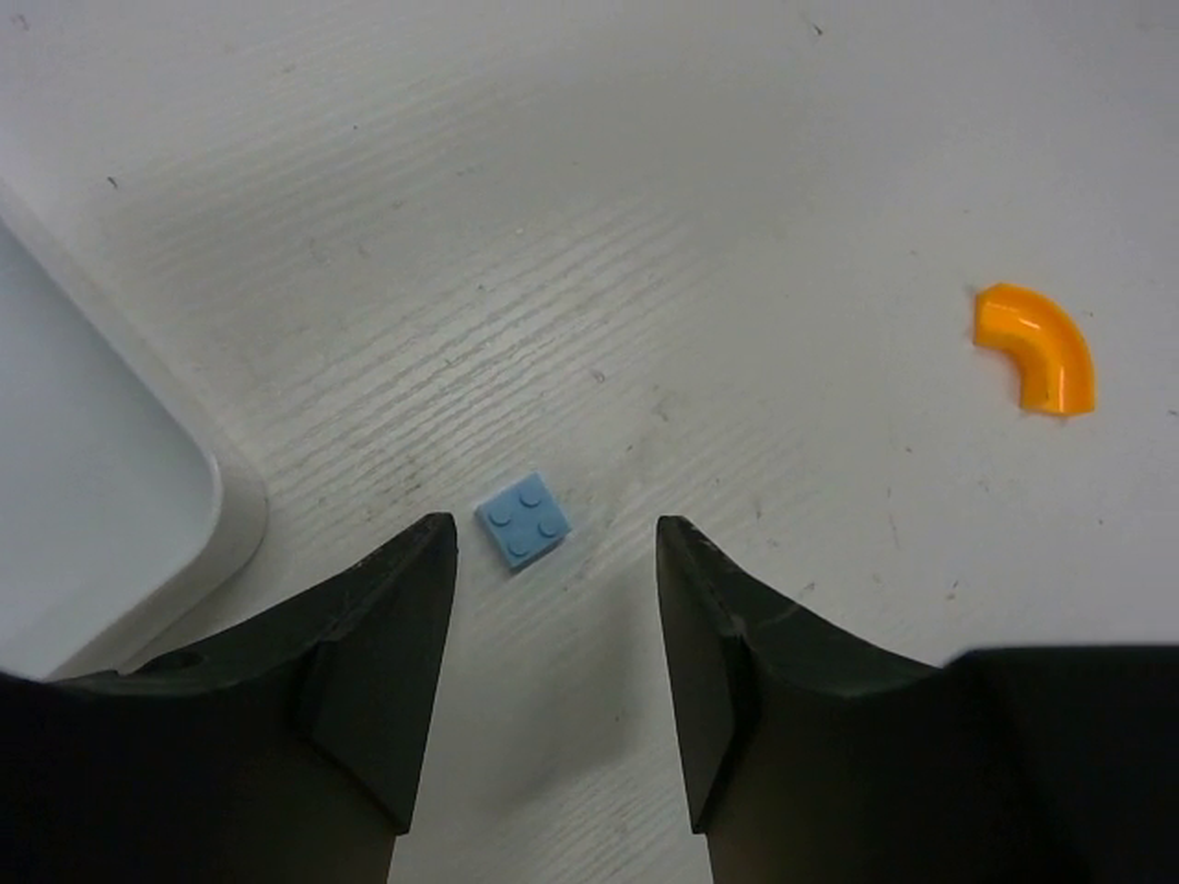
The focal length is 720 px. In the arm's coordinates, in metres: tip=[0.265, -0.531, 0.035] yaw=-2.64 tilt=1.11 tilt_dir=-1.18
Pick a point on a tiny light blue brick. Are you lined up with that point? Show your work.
Tiny light blue brick: at (525, 523)
Where the gripper would land if lowered vertically: (555, 536)
Offset right in the picture ~ -0.007 m
Offset up in the picture ~ 0.002 m
Picture right, in the arm's axes = (cos(yaw), sin(yaw)) = (cos(-2.64), sin(-2.64)) = (-0.877, -0.481)
Picture up, in the arm's axes = (-sin(yaw), cos(yaw)) = (0.481, -0.877)
Move = offset right * picture right + offset up * picture up = -0.007 * (-0.877, -0.481) + 0.002 * (0.481, -0.877) = (0.007, 0.002) m
Target = tip + move = (0.265, -0.531) + (0.007, 0.002) = (0.272, -0.529) m
Distance to move = sqrt(0.007**2 + 0.002**2) = 0.007 m
Lined up (within 0.02 m)? 0.007 < 0.02, so yes
